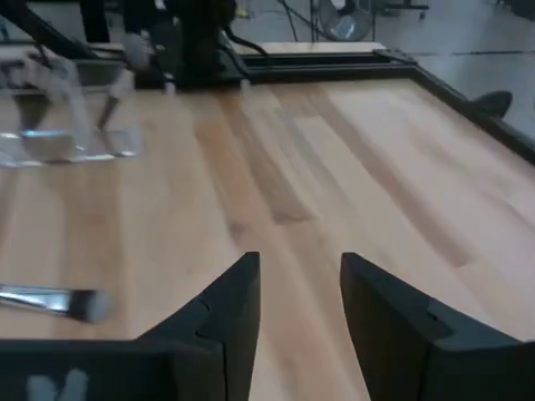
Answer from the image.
[request] If the silver ferrule were dragged vertically to the bottom of the photo, would the bottom-right quarter contain it?
[reply] No
[request] After a pan to centre the silver ferrule that goes twice as far as needed, on which side of centre does the silver ferrule end up, right or left?
[reply] Right
